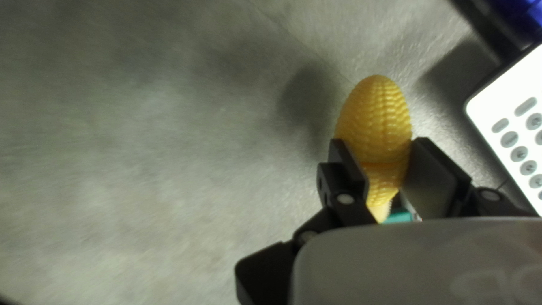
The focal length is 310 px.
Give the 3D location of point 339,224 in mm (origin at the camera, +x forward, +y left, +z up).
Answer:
(108, -24, -25)

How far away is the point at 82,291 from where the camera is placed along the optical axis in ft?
0.731

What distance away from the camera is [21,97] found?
17.4 cm

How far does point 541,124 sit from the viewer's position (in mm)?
158

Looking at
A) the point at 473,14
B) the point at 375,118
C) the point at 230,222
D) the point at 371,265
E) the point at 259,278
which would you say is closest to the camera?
the point at 371,265

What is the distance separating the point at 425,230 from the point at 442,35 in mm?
130

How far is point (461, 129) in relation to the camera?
0.185 meters

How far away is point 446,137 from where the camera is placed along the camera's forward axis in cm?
18.7

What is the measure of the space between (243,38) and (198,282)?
16.8cm

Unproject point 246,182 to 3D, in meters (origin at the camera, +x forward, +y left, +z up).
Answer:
(0.195, 0.015, -0.019)

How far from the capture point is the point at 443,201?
4.84 inches

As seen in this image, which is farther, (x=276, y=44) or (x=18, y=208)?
(x=18, y=208)

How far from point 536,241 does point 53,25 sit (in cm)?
21.6

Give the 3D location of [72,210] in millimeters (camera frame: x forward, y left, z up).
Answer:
(199, 128, -37)

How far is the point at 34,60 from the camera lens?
167mm

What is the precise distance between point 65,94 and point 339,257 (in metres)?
0.175

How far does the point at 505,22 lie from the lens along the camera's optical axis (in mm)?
163

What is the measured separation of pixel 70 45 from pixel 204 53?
0.232ft

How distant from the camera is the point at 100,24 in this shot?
0.530ft

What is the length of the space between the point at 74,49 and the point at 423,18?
0.608 feet

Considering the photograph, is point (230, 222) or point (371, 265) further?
point (230, 222)

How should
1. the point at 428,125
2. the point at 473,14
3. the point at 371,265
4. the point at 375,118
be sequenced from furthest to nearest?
1. the point at 428,125
2. the point at 473,14
3. the point at 375,118
4. the point at 371,265

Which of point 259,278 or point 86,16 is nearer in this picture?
point 259,278
